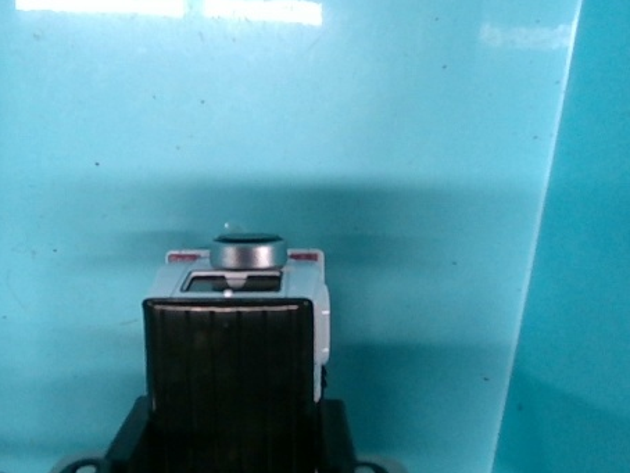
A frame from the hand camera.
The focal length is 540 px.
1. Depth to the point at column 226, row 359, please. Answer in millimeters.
approximately 134 millimetres
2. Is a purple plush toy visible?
no
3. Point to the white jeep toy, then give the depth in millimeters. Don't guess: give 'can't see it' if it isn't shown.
column 235, row 358, 134 millimetres
